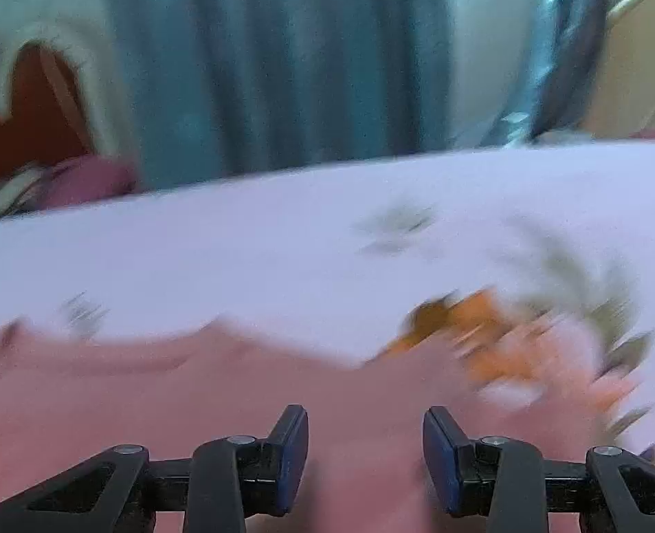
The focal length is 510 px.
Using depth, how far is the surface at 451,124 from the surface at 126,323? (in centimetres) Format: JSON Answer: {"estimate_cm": 102.8}
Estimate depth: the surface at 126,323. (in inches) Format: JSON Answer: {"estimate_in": 12.4}
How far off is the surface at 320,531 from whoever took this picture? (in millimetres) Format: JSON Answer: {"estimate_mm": 165}
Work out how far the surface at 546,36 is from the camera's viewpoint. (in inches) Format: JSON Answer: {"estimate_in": 39.4}
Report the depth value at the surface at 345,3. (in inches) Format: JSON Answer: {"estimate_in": 41.8}
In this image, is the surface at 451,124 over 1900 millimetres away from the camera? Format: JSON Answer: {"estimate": false}
